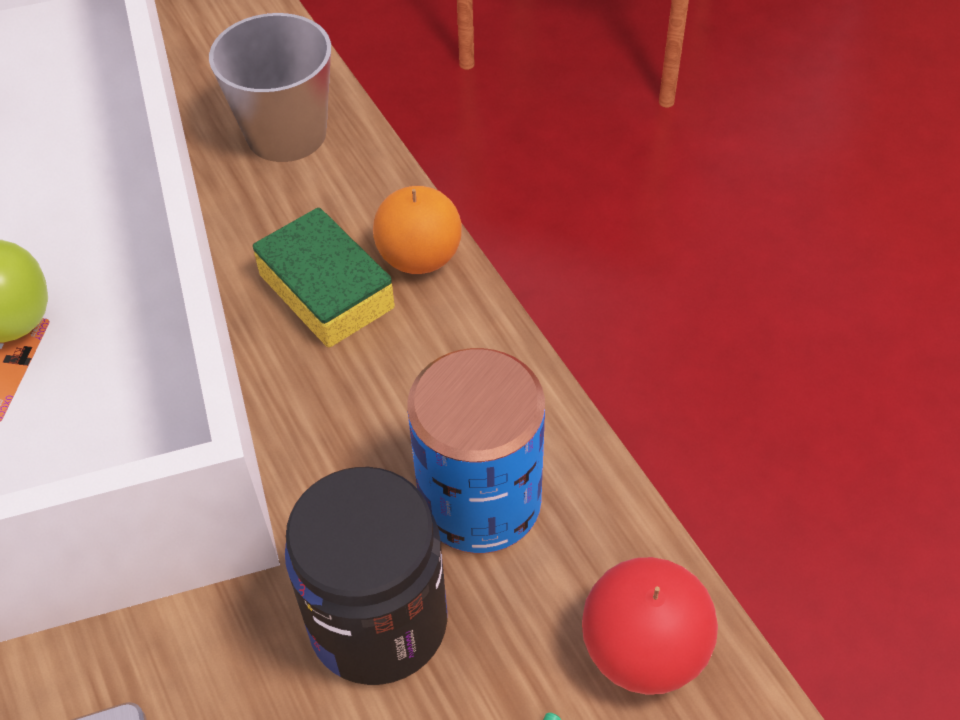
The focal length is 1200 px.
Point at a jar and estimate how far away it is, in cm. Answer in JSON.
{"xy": [367, 574], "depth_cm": 57.8}
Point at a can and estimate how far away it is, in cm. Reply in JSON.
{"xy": [478, 447], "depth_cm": 62.1}
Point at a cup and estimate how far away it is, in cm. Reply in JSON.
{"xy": [270, 65], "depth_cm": 91.4}
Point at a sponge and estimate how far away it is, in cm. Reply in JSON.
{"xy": [324, 276], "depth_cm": 79.6}
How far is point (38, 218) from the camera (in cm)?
87.4
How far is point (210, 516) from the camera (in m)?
0.64
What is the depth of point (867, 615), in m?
1.57
